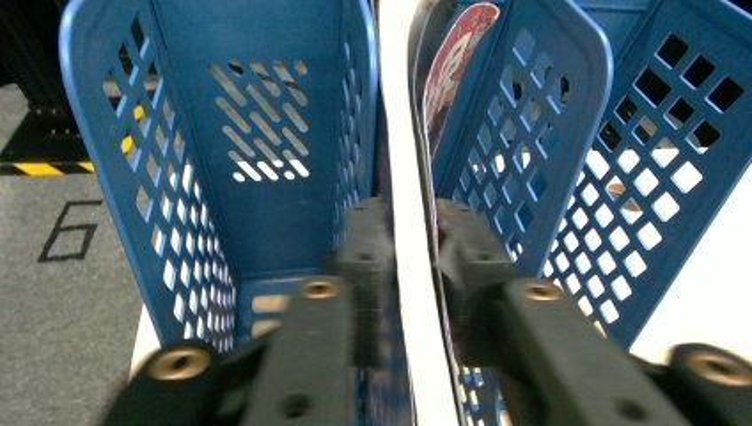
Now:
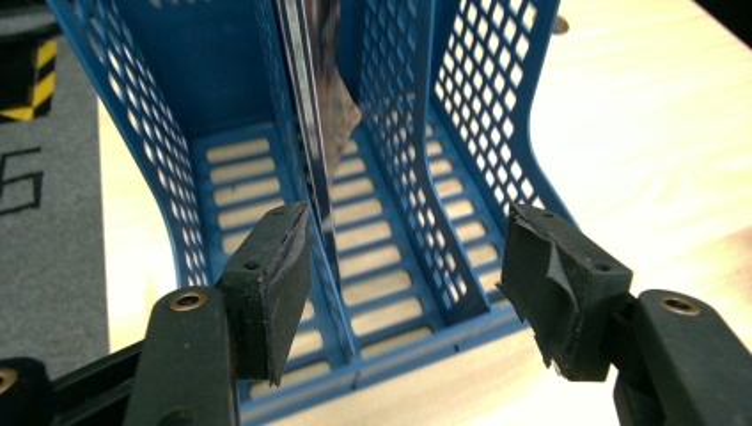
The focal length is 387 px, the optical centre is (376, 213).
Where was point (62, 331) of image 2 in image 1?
[64, 397]
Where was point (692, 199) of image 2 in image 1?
out of view
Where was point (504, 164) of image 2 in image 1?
hidden
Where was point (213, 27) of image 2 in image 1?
[289, 199]
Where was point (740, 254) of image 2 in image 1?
out of view
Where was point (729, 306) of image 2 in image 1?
out of view
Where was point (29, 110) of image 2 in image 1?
hidden
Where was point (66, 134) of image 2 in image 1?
hidden
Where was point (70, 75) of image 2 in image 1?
hidden
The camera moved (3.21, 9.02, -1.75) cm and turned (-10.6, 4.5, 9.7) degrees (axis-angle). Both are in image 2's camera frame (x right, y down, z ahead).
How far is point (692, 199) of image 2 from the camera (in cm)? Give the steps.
Same point in image 1: out of view, so can't triangulate
Depth by eye ≈ 38.8 cm
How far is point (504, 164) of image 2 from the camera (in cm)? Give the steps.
Same point in image 1: hidden, so can't triangulate
Depth by eye ≈ 31.6 cm
